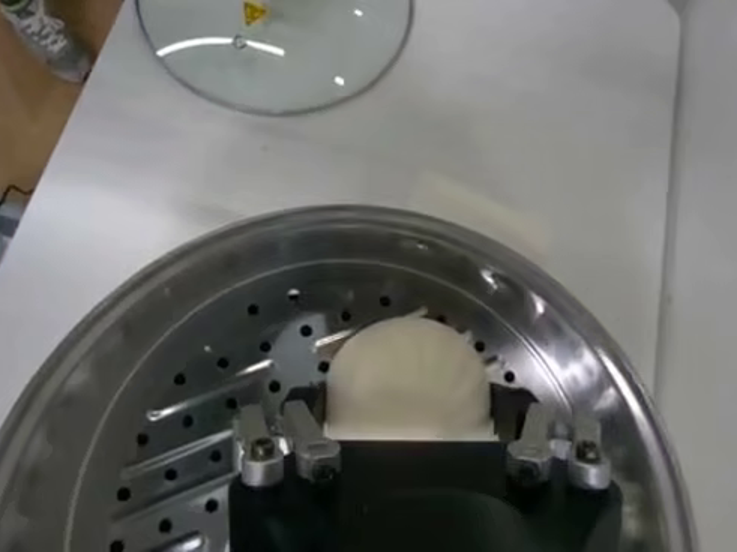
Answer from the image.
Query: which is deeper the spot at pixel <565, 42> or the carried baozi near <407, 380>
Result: The spot at pixel <565, 42>
